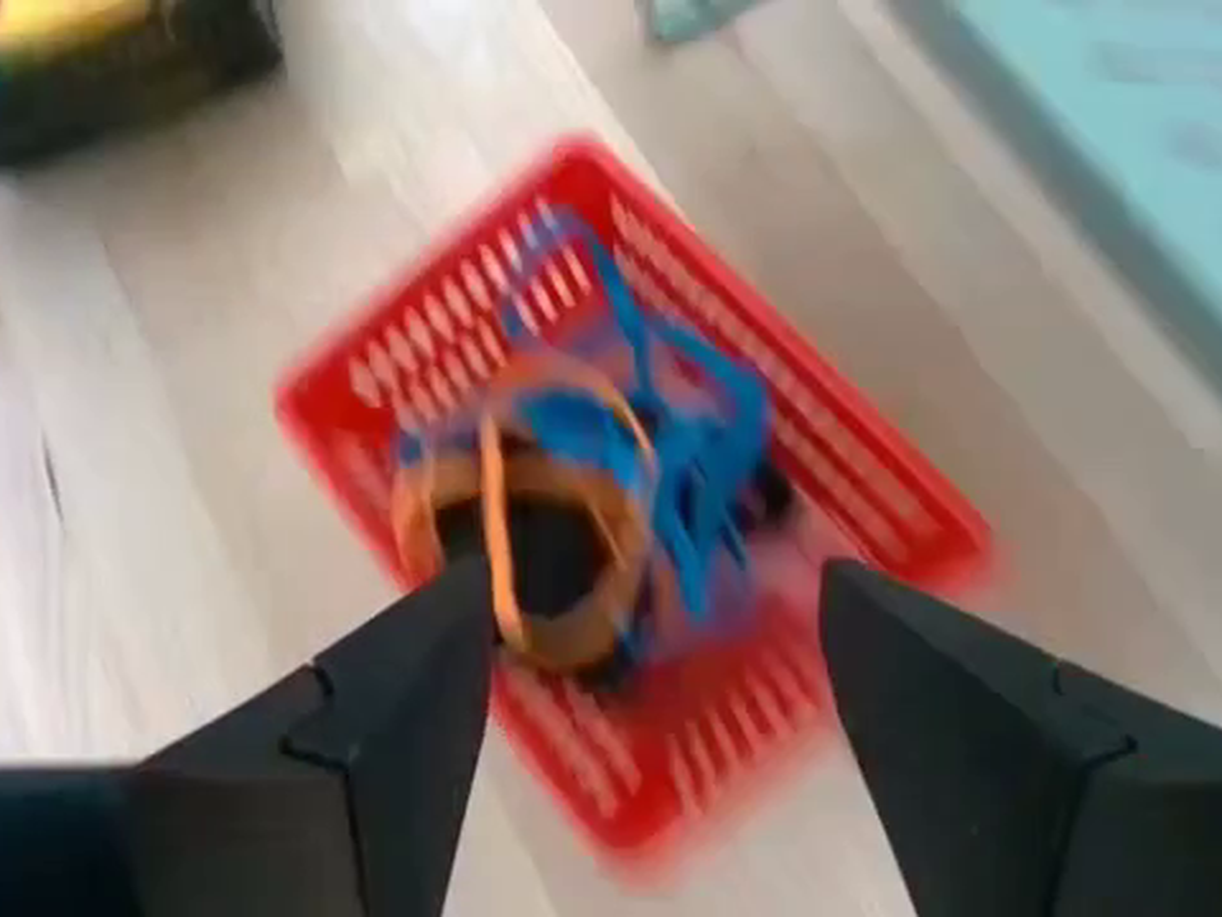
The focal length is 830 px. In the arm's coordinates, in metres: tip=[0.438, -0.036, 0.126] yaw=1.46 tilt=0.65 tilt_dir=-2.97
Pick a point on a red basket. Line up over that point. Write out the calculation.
Red basket: at (647, 765)
Where the gripper would land: (722, 633)
Gap right in the picture ≈ -0.021 m
Gap up in the picture ≈ -0.035 m
Picture right, in the arm's axes = (cos(yaw), sin(yaw)) = (cos(1.46), sin(1.46)) = (0.111, 0.994)
Picture up, in the arm's axes = (-sin(yaw), cos(yaw)) = (-0.994, 0.111)
Move = gap right * picture right + gap up * picture up = -0.021 * (0.111, 0.994) + (-0.035) * (-0.994, 0.111) = (0.032, -0.025) m
Goal = tip + move = (0.438, -0.036) + (0.032, -0.025) = (0.470, -0.061) m
Length of the move = sqrt(0.032^2 + (-0.025)^2) = 0.041 m
Lined up before the move (within 0.02 m)? 0.041 >= 0.02, so no
